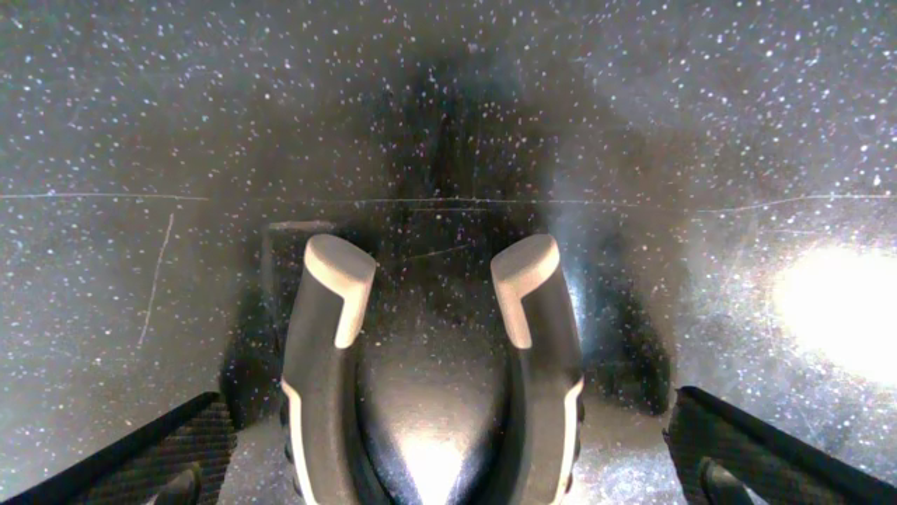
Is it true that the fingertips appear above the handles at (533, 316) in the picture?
no
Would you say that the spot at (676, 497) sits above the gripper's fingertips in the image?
no
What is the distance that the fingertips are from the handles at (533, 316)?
0.04 m
